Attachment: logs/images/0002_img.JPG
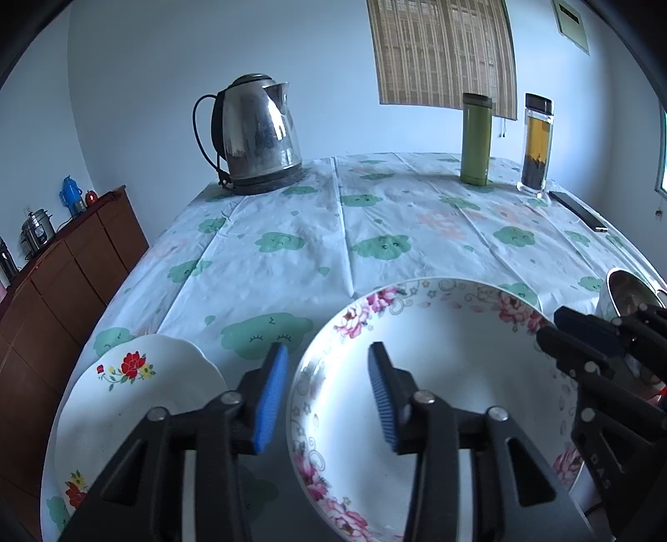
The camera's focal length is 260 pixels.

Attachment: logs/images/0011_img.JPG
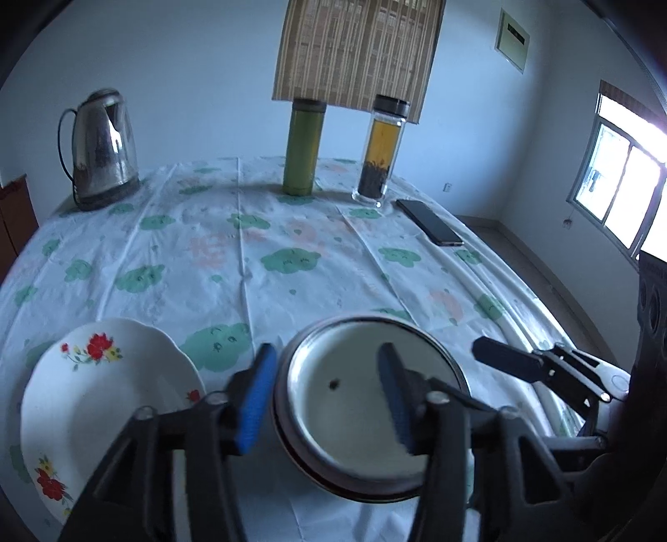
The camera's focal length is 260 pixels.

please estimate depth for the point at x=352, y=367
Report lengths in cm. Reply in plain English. The distance between the lens and the point at x=352, y=367 is 14.7 cm.
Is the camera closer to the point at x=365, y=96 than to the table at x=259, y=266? no
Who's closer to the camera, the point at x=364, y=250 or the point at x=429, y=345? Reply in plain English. Between the point at x=364, y=250 and the point at x=429, y=345, the one more in the foreground is the point at x=429, y=345.
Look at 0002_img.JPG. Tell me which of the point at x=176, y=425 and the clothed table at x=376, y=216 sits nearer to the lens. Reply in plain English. Weighing the point at x=176, y=425 against the clothed table at x=376, y=216 for camera distance, the nearer is the point at x=176, y=425.
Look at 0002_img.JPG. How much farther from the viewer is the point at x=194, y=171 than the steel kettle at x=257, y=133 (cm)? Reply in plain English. Relative to the steel kettle at x=257, y=133, the point at x=194, y=171 is further back by 118.7 cm.
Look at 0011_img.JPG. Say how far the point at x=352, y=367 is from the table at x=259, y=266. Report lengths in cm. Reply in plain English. The distance separating the point at x=352, y=367 and the table at x=259, y=266 is roughly 18.5 cm.
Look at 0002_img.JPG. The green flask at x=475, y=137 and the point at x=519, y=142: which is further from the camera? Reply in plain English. Of the green flask at x=475, y=137 and the point at x=519, y=142, the one sitting further away is the point at x=519, y=142.
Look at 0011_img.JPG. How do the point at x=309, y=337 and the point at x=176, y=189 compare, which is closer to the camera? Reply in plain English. Of the point at x=309, y=337 and the point at x=176, y=189, the shallower in depth is the point at x=309, y=337.
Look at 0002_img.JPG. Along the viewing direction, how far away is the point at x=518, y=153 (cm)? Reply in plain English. The z-distance from the camera to the point at x=518, y=153 is 145.3 cm.
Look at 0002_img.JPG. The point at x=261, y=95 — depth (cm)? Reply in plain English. From the lens, the point at x=261, y=95 is about 36.3 cm away.
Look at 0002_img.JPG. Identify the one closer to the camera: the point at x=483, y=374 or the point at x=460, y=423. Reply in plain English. Of the point at x=483, y=374 and the point at x=460, y=423, the camera is closer to the point at x=460, y=423.
